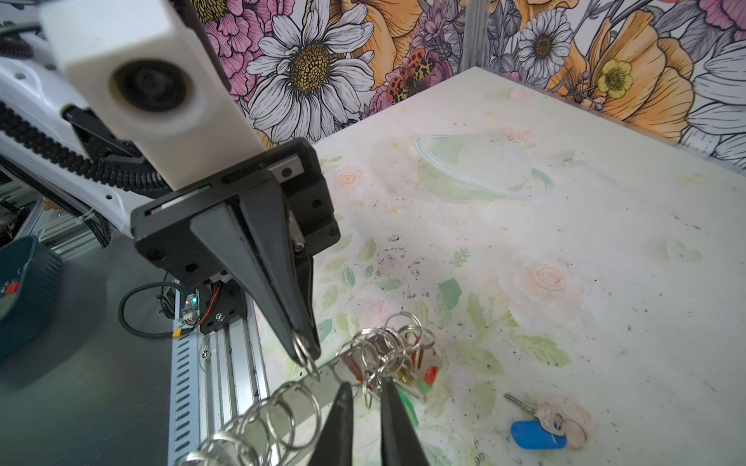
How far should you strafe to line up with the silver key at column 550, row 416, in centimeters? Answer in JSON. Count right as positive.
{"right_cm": 18.6}
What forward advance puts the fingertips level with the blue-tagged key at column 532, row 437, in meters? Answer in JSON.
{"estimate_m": 0.082}
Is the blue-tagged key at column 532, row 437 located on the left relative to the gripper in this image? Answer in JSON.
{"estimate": false}
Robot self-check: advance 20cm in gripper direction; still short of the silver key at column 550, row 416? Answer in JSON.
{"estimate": false}
